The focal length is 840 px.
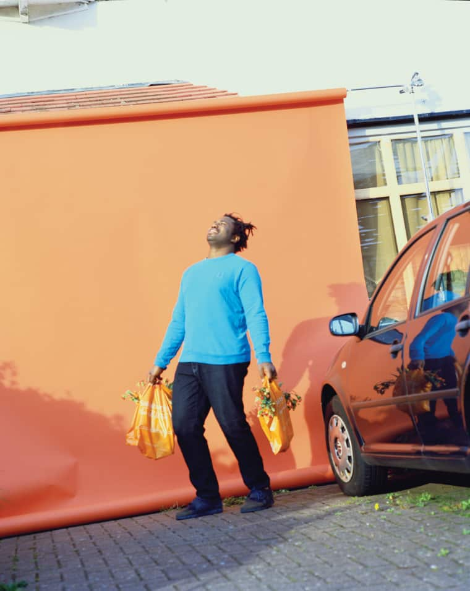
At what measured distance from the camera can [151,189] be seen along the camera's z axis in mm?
7473

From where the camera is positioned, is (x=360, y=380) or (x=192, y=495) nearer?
(x=360, y=380)

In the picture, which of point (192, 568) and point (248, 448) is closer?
point (192, 568)

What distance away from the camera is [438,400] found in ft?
13.9

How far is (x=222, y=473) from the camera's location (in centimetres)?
688

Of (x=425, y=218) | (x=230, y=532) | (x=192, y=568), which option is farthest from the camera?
(x=425, y=218)

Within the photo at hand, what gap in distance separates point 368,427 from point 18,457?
289 centimetres

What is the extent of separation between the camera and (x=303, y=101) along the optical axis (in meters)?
7.77

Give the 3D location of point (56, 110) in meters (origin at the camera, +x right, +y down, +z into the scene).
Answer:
(-1.66, -1.72, 7.79)

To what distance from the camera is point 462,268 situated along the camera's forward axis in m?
4.41

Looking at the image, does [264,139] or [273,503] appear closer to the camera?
[273,503]

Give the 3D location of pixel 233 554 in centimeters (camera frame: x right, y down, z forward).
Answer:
(-1, 135, 437)

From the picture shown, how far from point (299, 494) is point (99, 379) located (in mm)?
1878

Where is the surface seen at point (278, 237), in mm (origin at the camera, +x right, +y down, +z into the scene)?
(388, -512, 7465)

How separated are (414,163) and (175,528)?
17.1 ft

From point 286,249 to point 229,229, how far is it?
4.71 ft

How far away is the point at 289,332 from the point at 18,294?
232cm

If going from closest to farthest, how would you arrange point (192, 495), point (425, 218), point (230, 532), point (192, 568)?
point (192, 568) < point (230, 532) < point (192, 495) < point (425, 218)

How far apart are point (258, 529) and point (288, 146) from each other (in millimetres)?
3876

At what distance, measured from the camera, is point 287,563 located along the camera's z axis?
13.1 ft

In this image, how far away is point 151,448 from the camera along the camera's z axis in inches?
236

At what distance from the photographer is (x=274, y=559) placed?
412 centimetres

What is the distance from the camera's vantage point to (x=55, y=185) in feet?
24.1
